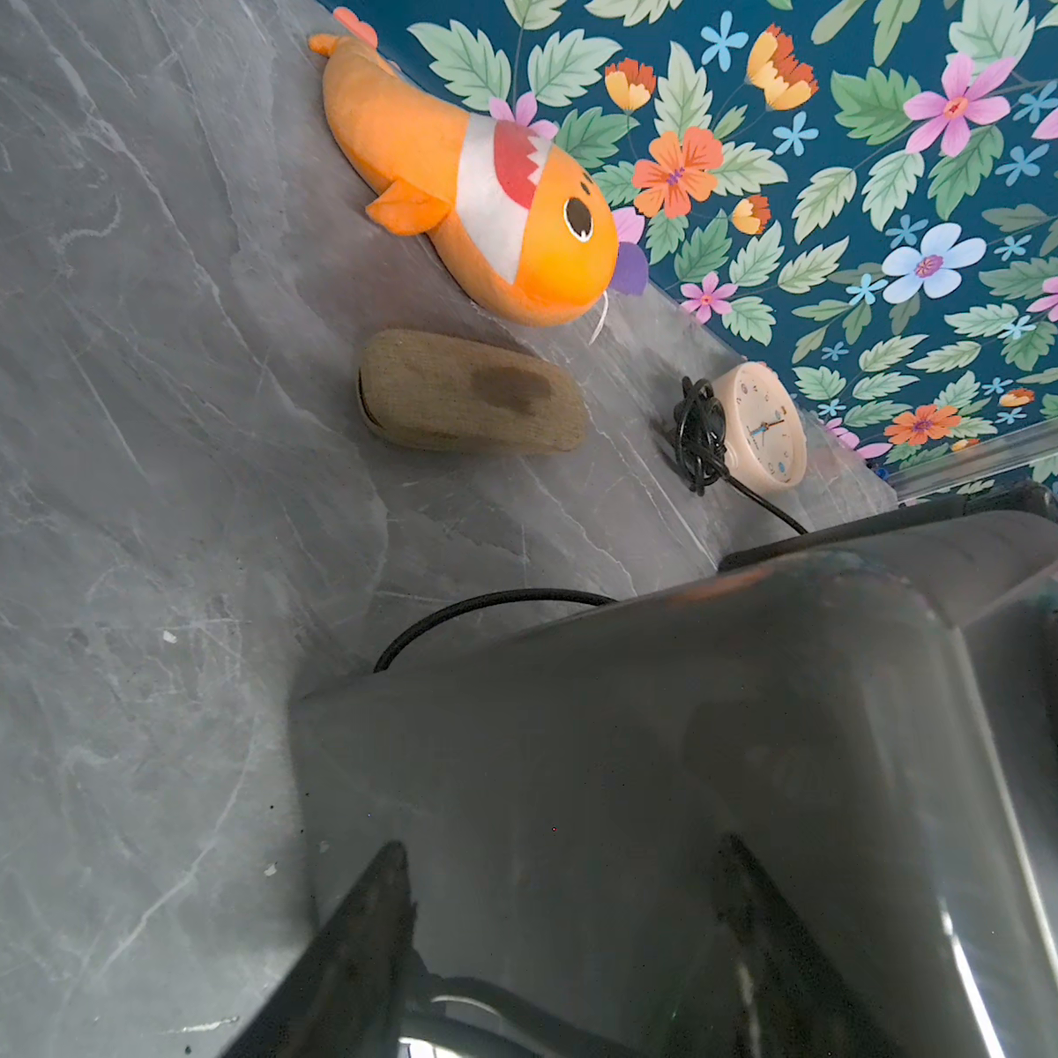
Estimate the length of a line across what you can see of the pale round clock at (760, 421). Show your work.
Real size ~ 13.1 cm
Edge pixels: (751, 361), (772, 491)
Size in the image = sqrt((772 - 751)**2 + (491 - 361)**2) = 132 px
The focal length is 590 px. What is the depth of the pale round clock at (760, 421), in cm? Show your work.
Depth = focal length * real size / size in the image = 590 * 13.1 / 132 = 58.6 cm
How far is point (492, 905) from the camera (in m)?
0.147
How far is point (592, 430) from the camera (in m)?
0.468
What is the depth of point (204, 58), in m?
0.333
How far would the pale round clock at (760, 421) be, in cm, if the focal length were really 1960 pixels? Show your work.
Depth = focal length * real size / size in the image = 1960 * 13.1 / 132 = 194.5 cm
